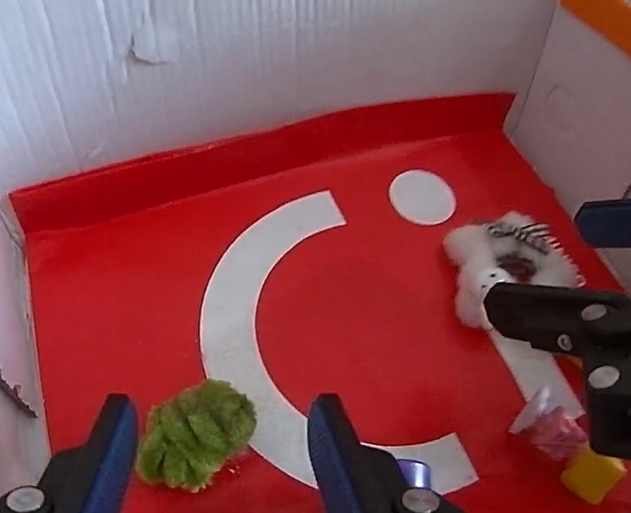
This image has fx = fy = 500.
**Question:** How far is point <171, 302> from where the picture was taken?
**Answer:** Approx. 7.1in.

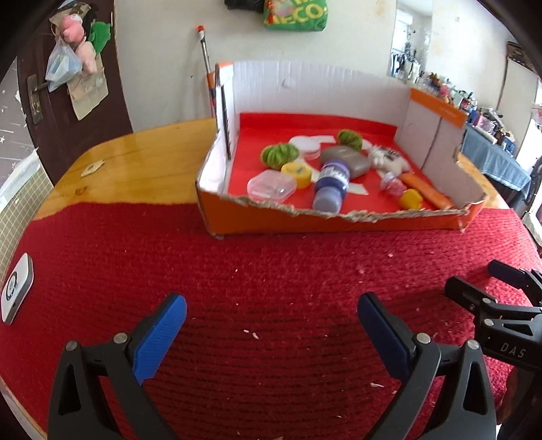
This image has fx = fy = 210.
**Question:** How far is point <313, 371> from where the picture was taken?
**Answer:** Approx. 3.8in.

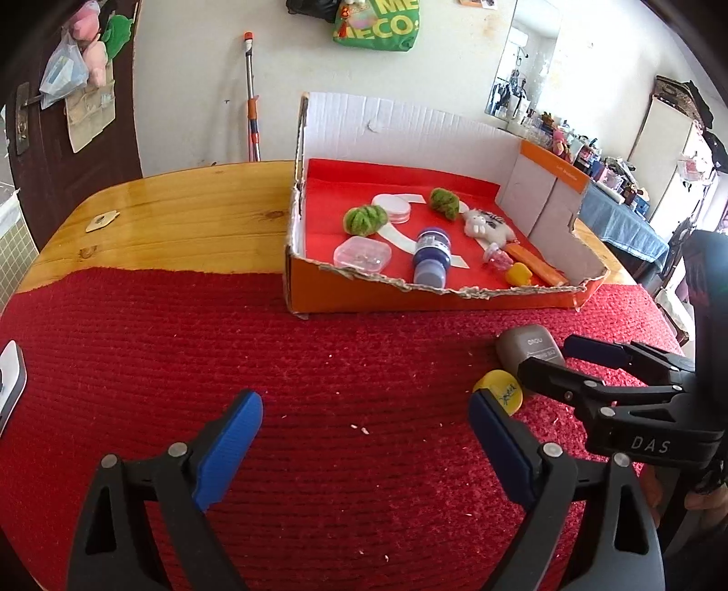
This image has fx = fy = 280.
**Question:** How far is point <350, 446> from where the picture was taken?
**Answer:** Approx. 4.8in.

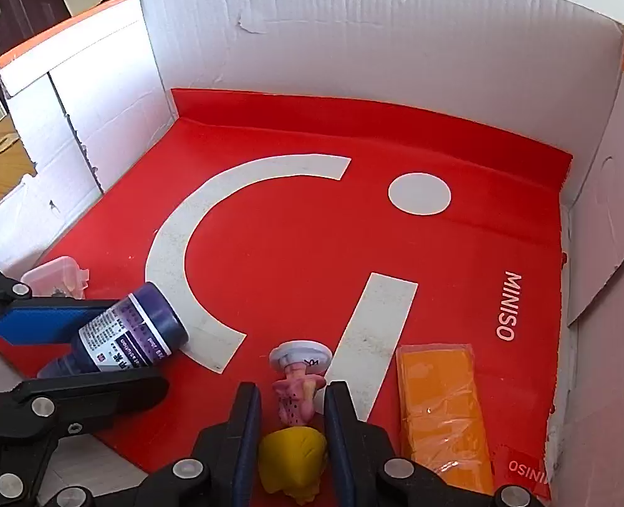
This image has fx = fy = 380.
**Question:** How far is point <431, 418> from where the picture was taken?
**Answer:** Approx. 4.1in.

